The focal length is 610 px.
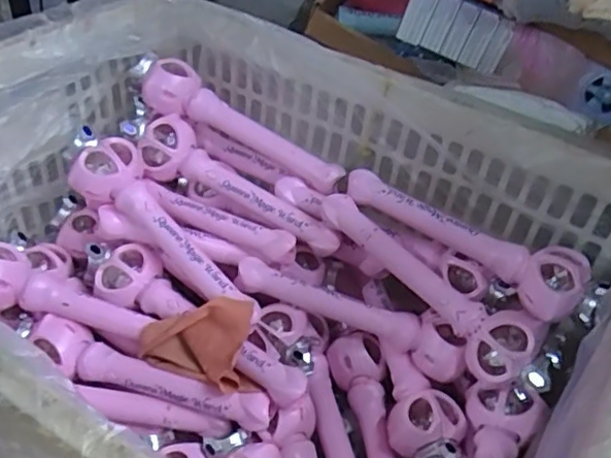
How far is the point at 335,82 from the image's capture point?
2.798 feet

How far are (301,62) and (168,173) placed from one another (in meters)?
0.255

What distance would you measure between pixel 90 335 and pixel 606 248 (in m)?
0.679

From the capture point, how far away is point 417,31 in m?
0.872

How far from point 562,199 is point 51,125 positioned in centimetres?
70.8

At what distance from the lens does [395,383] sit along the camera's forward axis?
32.25 inches

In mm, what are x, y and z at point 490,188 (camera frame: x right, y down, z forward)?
(250, -55, 819)

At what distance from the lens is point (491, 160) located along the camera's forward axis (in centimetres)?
79.4

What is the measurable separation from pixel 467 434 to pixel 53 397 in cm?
54.1

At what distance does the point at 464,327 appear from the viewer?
0.756 metres

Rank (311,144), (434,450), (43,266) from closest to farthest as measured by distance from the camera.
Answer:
1. (434,450)
2. (43,266)
3. (311,144)

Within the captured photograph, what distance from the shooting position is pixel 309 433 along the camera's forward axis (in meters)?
0.802

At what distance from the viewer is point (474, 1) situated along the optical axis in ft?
2.669

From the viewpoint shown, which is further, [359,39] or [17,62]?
[359,39]

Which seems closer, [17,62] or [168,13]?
[17,62]

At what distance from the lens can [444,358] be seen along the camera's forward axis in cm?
79.0

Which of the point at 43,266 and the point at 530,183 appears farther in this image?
the point at 43,266

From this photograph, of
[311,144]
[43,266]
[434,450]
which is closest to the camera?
[434,450]

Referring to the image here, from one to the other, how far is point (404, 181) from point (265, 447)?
0.416 metres

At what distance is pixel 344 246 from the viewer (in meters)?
0.895

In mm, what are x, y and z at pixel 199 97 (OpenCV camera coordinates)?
(-158, -196, 907)

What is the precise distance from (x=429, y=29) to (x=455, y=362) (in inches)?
18.19

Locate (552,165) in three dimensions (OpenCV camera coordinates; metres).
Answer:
(0.306, -0.078, 0.750)
